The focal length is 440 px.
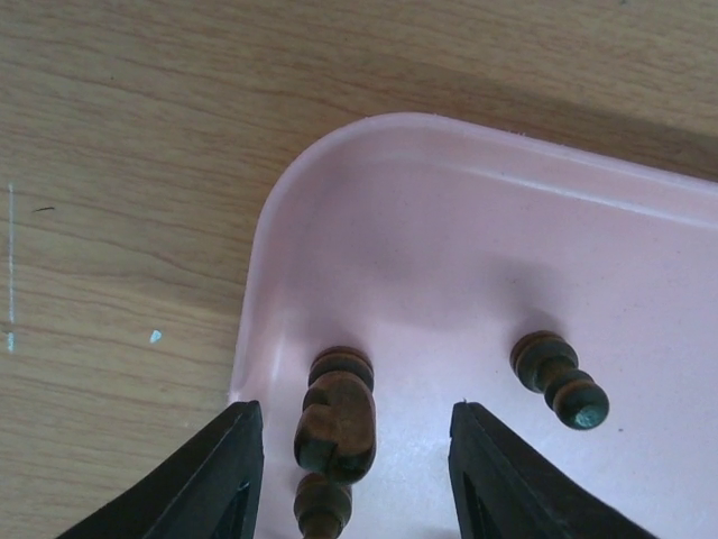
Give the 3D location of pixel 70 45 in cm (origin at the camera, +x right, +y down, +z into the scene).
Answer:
(-6.6, -5.2, 10.0)

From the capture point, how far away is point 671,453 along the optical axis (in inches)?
4.92

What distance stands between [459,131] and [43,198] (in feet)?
0.336

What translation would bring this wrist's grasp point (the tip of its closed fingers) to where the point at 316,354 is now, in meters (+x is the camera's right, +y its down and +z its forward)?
(-0.011, -0.012, 0.022)

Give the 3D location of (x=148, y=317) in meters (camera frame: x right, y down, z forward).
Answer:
(-0.055, 0.012, 0.117)

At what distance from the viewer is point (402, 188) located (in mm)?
106

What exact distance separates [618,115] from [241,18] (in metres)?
0.091

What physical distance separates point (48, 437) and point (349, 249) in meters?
0.104

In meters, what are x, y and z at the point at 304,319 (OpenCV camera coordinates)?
(-0.013, 0.012, 0.115)

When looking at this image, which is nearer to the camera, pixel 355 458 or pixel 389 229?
pixel 355 458

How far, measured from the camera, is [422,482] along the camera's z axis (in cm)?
12.8

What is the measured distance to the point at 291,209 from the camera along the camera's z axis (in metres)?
0.103

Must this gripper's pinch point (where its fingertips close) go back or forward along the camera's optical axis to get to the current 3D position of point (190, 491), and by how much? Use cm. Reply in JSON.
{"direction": "back", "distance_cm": 3.7}

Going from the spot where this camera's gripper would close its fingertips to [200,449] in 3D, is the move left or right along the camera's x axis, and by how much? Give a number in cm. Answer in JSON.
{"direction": "left", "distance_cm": 2.5}

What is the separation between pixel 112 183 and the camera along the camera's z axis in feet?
0.355

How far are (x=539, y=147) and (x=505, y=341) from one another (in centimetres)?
5.1

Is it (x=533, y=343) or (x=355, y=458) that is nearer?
(x=355, y=458)

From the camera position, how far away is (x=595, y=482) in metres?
0.128

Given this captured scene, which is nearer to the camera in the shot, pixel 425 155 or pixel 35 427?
pixel 425 155

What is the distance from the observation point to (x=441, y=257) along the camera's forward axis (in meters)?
0.111

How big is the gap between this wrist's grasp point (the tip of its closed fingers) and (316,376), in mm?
21

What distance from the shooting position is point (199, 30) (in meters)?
0.100

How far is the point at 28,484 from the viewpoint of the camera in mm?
131

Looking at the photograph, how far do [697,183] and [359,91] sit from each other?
78 mm

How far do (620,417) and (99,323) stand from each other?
0.146 metres
